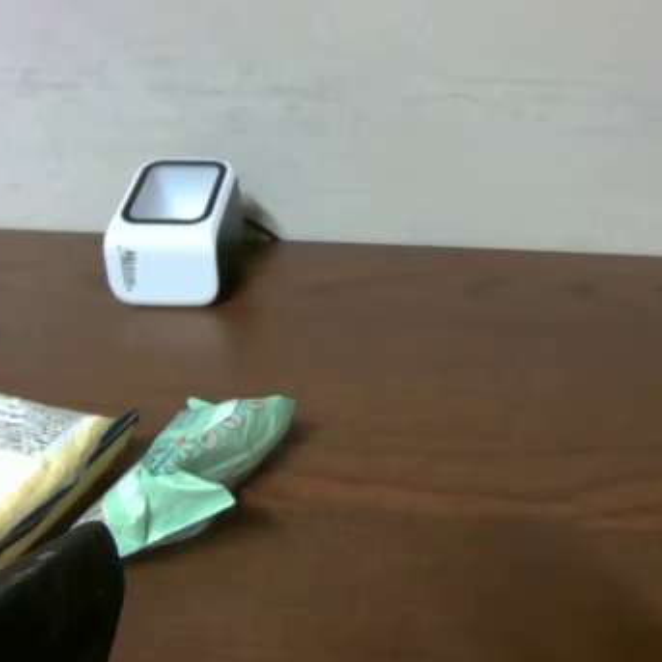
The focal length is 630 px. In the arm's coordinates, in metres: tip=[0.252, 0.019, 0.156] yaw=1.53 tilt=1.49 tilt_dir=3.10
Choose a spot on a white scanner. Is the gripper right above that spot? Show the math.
White scanner: at (176, 226)
Going straight down, the gripper lands: below the picture
Offset right in the picture ≈ -0.189 m
Offset up in the picture ≈ 0.385 m
Picture right, in the arm's axes = (cos(yaw), sin(yaw)) = (cos(1.53), sin(1.53)) = (0.041, 0.999)
Picture up, in the arm's axes = (-sin(yaw), cos(yaw)) = (-0.999, 0.041)
Move = offset right · picture right + offset up · picture up = -0.189 · (0.041, 0.999) + 0.385 · (-0.999, 0.041) = (-0.392, -0.173) m
Target = tip + move = (0.252, 0.019) + (-0.392, -0.173) = (-0.140, -0.154) m
Length of the move = √((-0.392)² + (-0.173)²) = 0.428 m
Lined up (within 0.02 m)? 0.428 ≥ 0.02, so no
